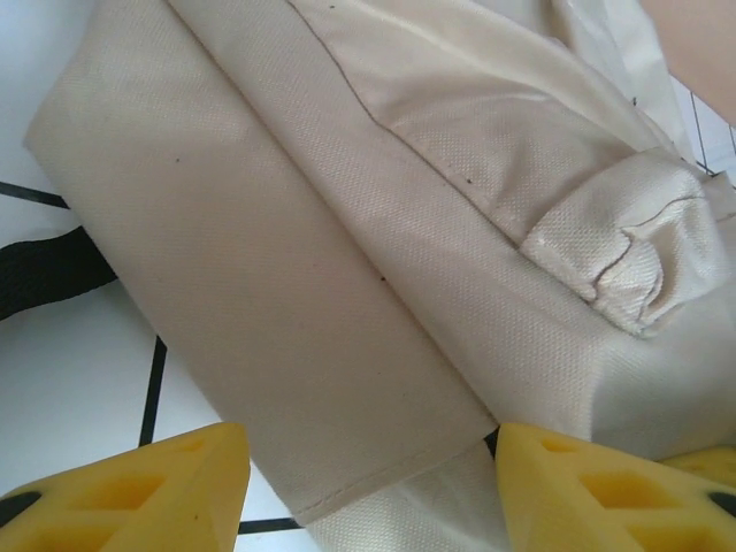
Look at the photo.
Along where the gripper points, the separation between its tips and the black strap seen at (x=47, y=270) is 0.052 m.
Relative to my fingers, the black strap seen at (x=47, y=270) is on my left.
